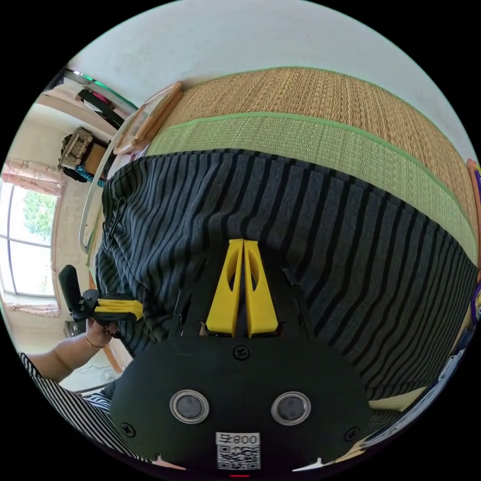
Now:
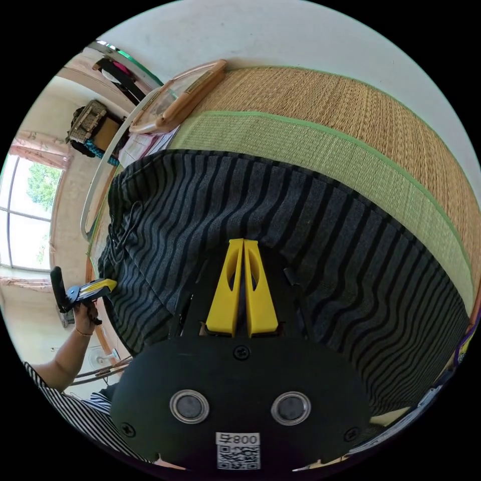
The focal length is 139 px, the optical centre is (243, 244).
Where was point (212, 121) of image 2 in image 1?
[170, 134]
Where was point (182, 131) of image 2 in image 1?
[153, 145]
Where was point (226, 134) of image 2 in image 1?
[178, 141]
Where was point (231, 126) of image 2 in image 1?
[181, 135]
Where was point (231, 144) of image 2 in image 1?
[180, 148]
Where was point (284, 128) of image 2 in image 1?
[214, 125]
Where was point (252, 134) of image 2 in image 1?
[193, 136]
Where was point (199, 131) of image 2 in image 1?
[162, 144]
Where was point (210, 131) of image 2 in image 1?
[168, 142]
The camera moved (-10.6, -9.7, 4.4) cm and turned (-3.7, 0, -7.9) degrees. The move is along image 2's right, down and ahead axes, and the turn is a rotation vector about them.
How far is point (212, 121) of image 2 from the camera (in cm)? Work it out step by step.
Same point in image 1: (170, 134)
Lens distortion: too large to triangulate
Depth ≈ 26.5 cm
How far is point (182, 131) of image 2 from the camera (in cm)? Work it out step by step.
Same point in image 1: (153, 145)
Lens distortion: too large to triangulate
Depth ≈ 30.5 cm
